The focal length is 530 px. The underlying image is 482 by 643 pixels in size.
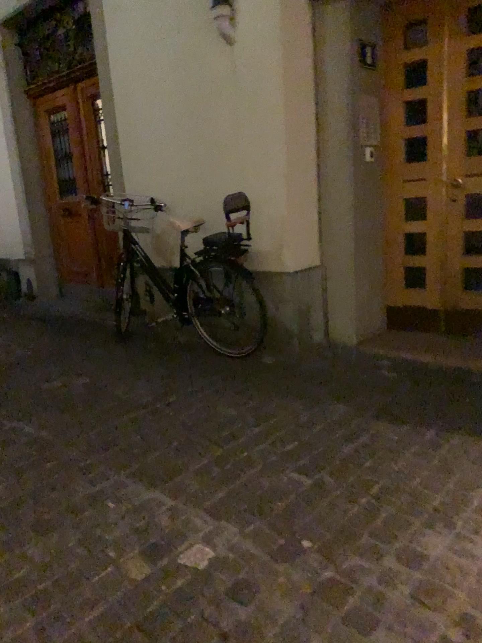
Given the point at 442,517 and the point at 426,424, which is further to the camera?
the point at 426,424

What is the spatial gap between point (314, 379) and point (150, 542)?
61.1 inches

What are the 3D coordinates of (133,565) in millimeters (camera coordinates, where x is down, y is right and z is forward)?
(817, -348, 1731)

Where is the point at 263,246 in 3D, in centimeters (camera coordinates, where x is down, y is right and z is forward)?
(-44, 15, 346)

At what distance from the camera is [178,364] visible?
3.54 meters

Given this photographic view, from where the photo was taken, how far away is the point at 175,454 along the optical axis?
239 cm

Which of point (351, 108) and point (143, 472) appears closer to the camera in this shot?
point (143, 472)

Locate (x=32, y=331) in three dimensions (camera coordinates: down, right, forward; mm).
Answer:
(148, -1793, 4594)

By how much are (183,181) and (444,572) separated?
3.02 metres

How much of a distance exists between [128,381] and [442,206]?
229 centimetres

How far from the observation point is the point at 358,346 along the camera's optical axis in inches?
139

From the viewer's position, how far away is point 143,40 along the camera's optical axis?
152 inches

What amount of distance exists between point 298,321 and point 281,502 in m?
1.63

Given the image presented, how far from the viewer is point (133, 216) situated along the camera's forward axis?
163 inches

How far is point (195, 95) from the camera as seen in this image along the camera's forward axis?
3600 millimetres

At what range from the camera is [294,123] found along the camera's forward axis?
3.20 m

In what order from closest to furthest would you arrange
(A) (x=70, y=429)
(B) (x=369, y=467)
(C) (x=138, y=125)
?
(B) (x=369, y=467), (A) (x=70, y=429), (C) (x=138, y=125)

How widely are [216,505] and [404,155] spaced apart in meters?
2.60

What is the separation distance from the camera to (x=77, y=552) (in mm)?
1804

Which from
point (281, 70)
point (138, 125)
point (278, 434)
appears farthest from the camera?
point (138, 125)

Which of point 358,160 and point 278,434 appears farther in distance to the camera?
point 358,160

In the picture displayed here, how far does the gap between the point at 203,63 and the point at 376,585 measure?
319 cm

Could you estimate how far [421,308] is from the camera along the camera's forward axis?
12.1 ft
